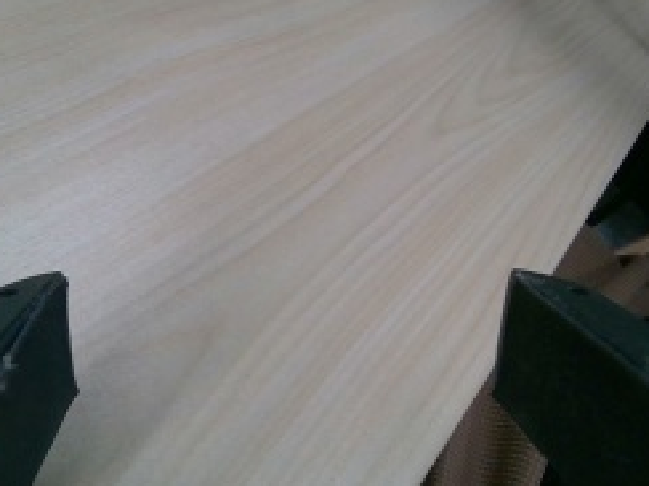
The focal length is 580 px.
Seen from the camera, pixel column 174, row 285 lies at a depth of 0.152 m.
The nearer to the camera, of pixel column 288, row 269 and pixel column 562, row 253, is pixel column 288, row 269.
The distance between the lens and the desk at column 131, row 150 is 0.165 m.
Measured from the camera, the farther of pixel column 134, row 266 and pixel column 634, row 474 is pixel column 134, row 266.
The distance between the lens and pixel column 341, row 1 is 0.259 m.
Pixel column 349, row 442 lies at roughly 0.159 m from the camera.
The distance from the desk at column 131, row 150 to pixel column 174, row 285 is 0.044 m.
